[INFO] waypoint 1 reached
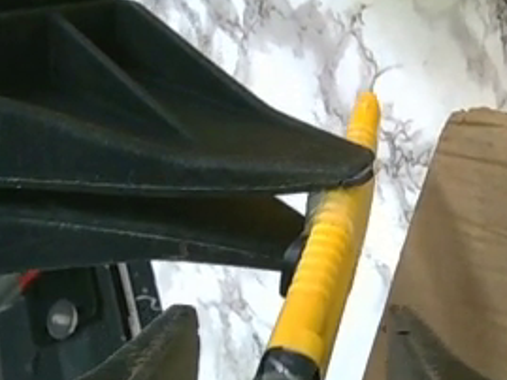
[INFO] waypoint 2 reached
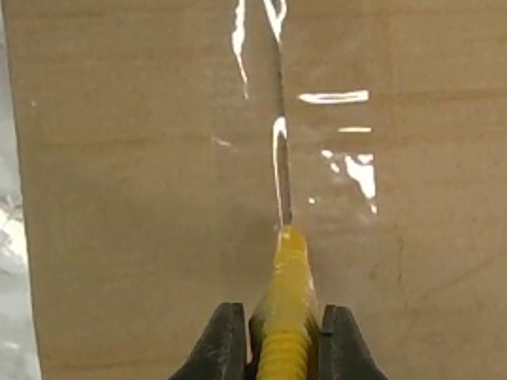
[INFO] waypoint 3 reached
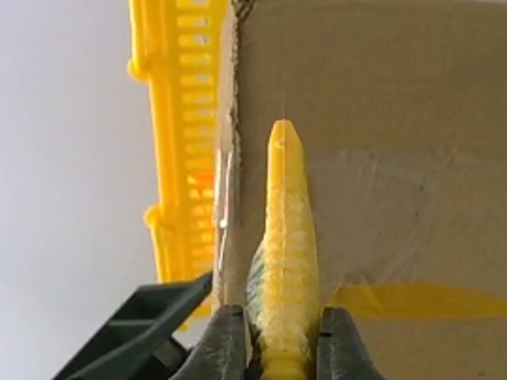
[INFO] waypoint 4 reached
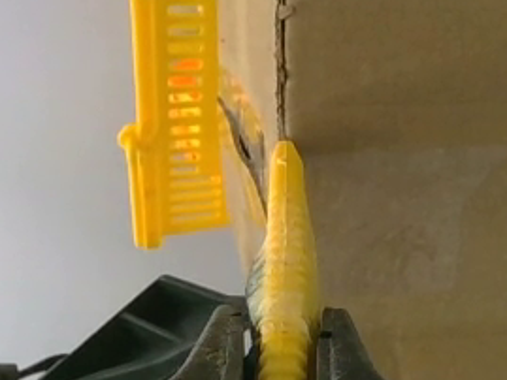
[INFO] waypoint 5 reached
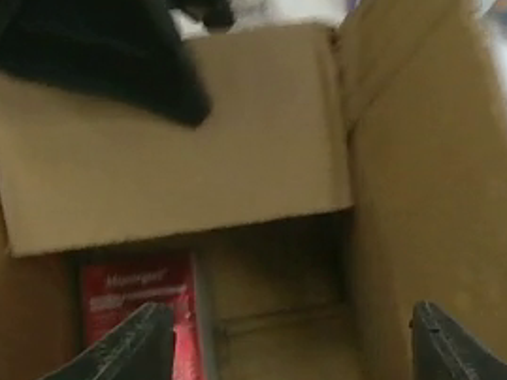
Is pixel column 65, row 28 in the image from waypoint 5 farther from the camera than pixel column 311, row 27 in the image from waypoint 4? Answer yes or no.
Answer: yes
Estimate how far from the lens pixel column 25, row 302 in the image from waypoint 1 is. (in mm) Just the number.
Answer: 608
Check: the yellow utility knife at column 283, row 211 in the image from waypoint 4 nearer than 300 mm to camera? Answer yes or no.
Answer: yes
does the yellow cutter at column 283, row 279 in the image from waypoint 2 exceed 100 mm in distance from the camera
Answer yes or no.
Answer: yes
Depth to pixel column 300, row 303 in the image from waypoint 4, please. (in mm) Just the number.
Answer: 130
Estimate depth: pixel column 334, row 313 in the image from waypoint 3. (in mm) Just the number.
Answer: 135
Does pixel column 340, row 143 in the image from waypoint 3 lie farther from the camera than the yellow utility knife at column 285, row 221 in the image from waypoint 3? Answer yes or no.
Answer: yes
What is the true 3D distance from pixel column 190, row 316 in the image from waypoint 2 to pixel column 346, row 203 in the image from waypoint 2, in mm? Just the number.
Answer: 53
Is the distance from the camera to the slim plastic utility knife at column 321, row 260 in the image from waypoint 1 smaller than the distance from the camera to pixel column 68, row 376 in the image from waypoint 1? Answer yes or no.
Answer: yes
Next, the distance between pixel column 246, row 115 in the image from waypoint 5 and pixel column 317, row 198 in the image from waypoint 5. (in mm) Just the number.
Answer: 42
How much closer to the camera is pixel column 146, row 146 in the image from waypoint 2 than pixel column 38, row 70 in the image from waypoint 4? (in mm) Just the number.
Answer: 714
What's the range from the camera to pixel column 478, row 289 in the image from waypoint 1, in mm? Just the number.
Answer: 224
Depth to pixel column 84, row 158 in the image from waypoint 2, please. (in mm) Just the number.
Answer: 203
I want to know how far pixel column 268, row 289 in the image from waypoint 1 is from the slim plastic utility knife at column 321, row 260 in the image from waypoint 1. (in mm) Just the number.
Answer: 353
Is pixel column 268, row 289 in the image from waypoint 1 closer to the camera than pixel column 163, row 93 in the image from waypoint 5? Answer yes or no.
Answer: no
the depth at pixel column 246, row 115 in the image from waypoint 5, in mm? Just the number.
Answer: 287
